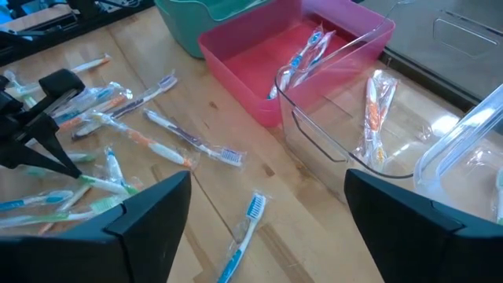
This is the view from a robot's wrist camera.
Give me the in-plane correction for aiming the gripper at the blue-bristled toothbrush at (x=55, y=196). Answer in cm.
Move 25.1 cm left and 12.1 cm down.
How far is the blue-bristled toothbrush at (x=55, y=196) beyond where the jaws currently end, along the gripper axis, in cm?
Estimated 17.2 cm.
